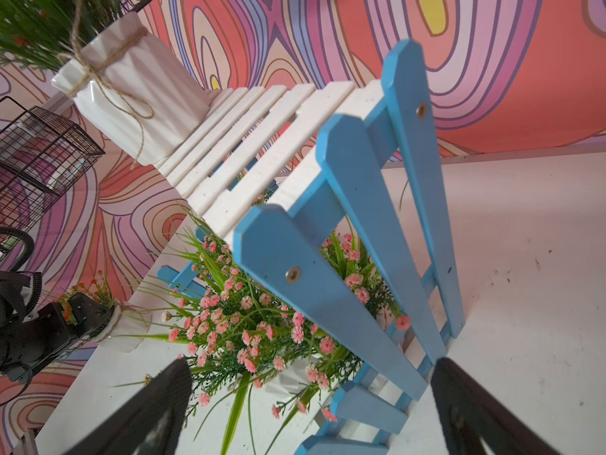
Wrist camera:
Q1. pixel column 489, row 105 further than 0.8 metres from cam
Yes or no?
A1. No.

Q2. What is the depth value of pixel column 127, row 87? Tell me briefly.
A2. Pixel column 127, row 87 lies at roughly 0.199 metres from the camera.

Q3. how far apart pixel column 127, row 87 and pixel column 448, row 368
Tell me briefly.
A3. Pixel column 127, row 87 and pixel column 448, row 368 sit about 0.259 metres from each other.

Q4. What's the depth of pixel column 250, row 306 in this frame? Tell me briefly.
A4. The range from the camera to pixel column 250, row 306 is 0.235 metres.

